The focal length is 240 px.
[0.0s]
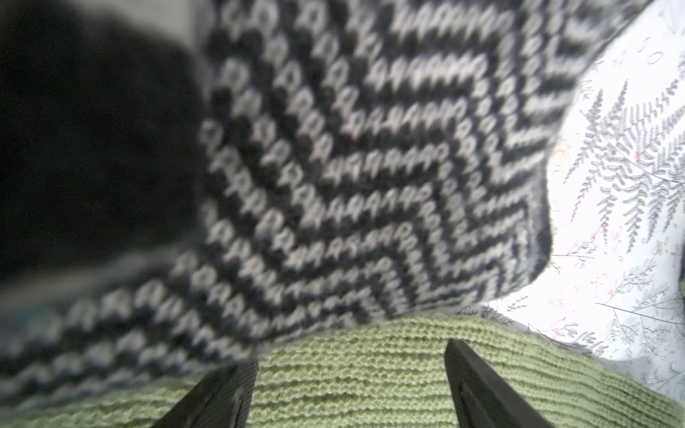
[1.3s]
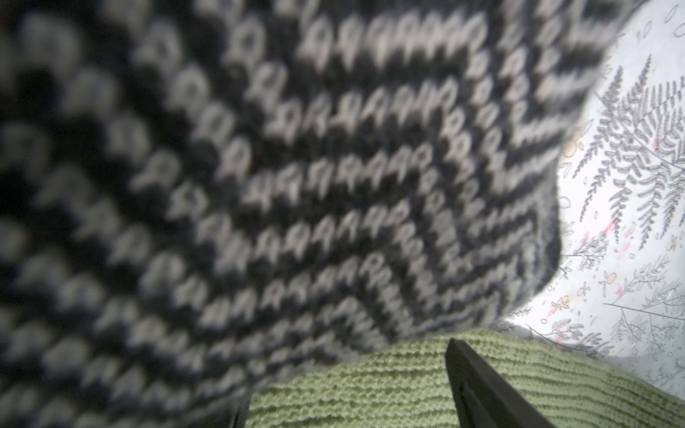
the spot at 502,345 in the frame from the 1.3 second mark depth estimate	14.6 centimeters
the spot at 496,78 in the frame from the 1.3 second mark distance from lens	4.0 centimeters
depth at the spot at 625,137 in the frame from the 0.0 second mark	14.4 centimeters
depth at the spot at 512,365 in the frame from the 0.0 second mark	16.0 centimeters
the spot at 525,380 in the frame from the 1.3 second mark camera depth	16.1 centimeters
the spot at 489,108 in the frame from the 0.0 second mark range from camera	5.7 centimeters
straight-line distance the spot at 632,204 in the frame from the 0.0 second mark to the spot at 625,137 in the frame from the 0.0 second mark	4.7 centimeters
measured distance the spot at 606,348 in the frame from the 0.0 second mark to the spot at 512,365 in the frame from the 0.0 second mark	10.8 centimeters
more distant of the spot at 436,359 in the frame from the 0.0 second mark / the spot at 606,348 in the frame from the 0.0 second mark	the spot at 606,348 in the frame from the 0.0 second mark
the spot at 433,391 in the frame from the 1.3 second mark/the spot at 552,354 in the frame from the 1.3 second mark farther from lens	the spot at 552,354 in the frame from the 1.3 second mark
